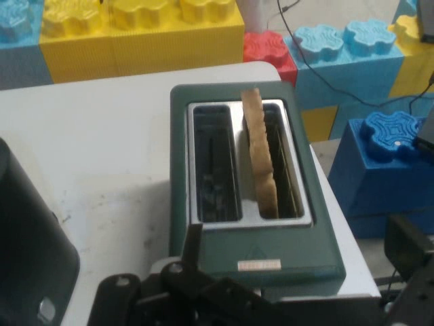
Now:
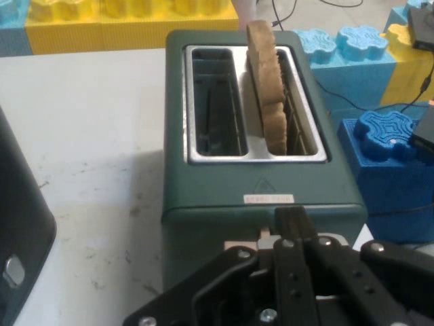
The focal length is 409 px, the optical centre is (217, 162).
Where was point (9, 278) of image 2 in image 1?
[42, 317]
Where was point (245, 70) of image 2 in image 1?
[241, 129]
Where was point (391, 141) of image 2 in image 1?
[395, 143]
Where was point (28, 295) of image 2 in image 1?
out of view
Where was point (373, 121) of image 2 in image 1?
[378, 123]
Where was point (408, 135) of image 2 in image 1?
[412, 136]
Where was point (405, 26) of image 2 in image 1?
[413, 18]
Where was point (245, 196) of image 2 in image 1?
[238, 263]
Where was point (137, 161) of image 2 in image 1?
[149, 192]
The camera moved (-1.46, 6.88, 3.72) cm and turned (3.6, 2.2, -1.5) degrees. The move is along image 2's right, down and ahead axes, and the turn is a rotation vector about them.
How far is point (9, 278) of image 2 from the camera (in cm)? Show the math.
In image 1: (42, 317)
Lens distortion: small
Without the rotation = (42, 317) rotated by (-3.6, -2.2, 1.5) degrees = (14, 345)
Disparity in y = 345 - 278 = 67 px
Pixels from centre = 345 - 162 = 183 px
Depth = (focal length * move down - pixels from centre * move ahead) / disparity = (409 * 6.88 - 183 * 3.72) / 67 = (2813.92 - 680.76) / 67 = 2133.16 / 67 = 31.8 cm
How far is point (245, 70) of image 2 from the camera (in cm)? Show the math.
In image 1: (241, 129)
Lens distortion: small
Without the rotation = (241, 129) rotated by (-3.6, -2.2, 1.5) degrees = (226, 155)
Disparity in y = 155 - 70 = 85 px
Pixels from centre = 155 - 162 = -7 px
Depth = (focal length * move down - pixels from centre * move ahead) / disparity = (409 * 6.88 - (-7) * 3.72) / 85 = (2813.92 - (-26.04)) / 85 = 2839.96 / 85 = 33.4 cm
